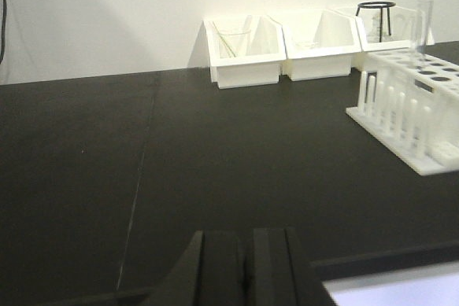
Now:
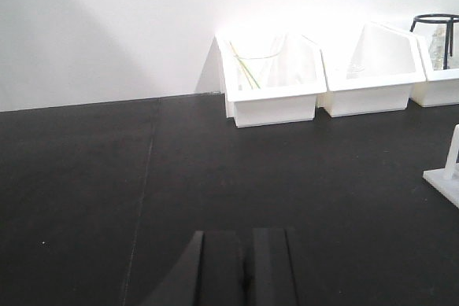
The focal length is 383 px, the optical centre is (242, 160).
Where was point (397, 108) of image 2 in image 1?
[343, 74]
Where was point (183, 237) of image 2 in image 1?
[178, 147]
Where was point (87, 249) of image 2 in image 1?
[114, 154]
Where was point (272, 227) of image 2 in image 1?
[238, 140]
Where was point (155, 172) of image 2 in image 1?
[157, 115]
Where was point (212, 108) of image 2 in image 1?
[201, 77]
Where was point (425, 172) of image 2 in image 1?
[347, 109]
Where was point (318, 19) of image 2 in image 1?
[285, 7]
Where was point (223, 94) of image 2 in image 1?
[209, 67]
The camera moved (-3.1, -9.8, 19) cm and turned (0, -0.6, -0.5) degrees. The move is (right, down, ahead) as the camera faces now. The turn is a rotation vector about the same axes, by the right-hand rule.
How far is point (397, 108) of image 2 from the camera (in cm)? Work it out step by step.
Same point in image 1: (343, 74)
Lens distortion: small
Without the rotation = (343, 74) rotated by (0, 0.6, 0.5) degrees = (348, 75)
Disparity in x = 348 − 397 = -49 px
Pixels from centre = 348 − 242 = 106 px
Depth = (focal length × move right − pixels from centre × move ahead) / disparity = (383 × (-3.1) − 106 × 19) / (-49) = (-1187.3 − 2014) / (-49) = -3201.3 / (-49) = 65.3 cm
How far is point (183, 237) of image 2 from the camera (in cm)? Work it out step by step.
Same point in image 1: (178, 147)
Lens distortion: small
Without the rotation = (178, 147) rotated by (0, 0.6, 0.5) degrees = (182, 146)
Disparity in y = 146 − 237 = -91 px
Pixels from centre = 146 − 160 = -14 px
Depth = (focal length × move down − pixels from centre × move ahead) / disparity = (383 × (-9.8) − (-14) × 19) / (-91) = (-3753.4 − (-266)) / (-91) = -3487.4 / (-91) = 38.3 cm
